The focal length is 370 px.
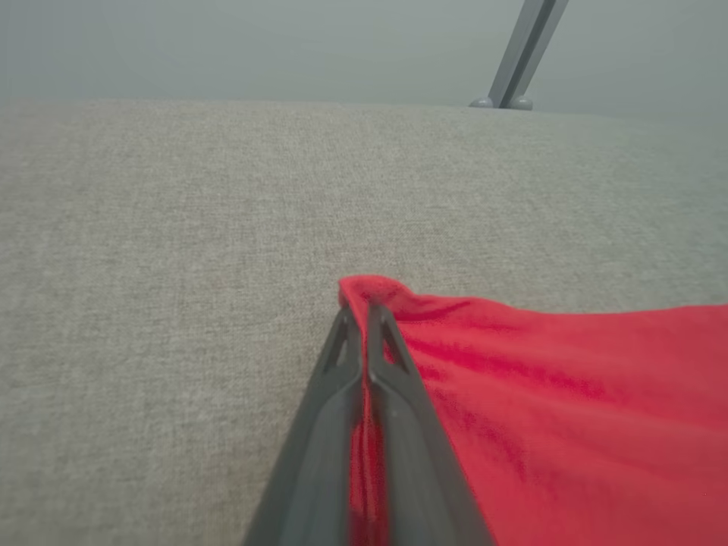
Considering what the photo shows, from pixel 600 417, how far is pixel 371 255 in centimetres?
9.3

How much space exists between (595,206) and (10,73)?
0.61 meters

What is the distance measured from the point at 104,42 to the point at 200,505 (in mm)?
531

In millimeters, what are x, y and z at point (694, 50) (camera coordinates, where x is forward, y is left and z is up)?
(556, -528, 358)

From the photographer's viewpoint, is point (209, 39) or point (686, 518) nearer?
point (686, 518)

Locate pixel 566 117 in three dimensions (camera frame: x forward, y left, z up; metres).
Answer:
(0.259, -0.144, 0.111)

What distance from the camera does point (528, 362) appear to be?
0.12 m

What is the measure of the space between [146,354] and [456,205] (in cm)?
13.6

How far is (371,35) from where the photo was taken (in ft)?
1.54

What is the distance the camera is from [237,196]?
0.16m

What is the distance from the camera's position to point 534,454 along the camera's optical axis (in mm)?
96

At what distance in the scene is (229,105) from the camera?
216 millimetres

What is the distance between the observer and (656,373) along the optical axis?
0.384ft

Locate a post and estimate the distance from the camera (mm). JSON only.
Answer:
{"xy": [525, 54], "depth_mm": 529}

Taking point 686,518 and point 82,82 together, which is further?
point 82,82

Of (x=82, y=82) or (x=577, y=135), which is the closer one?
(x=577, y=135)

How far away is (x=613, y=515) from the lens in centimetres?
8.7

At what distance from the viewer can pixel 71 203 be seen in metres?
0.15
